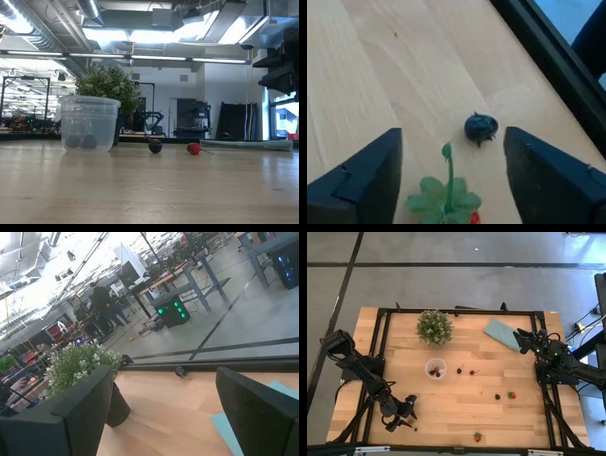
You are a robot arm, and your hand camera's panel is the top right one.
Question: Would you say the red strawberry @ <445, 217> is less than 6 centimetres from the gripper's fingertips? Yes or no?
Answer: Yes.

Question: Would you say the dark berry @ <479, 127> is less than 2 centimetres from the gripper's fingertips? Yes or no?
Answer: No.

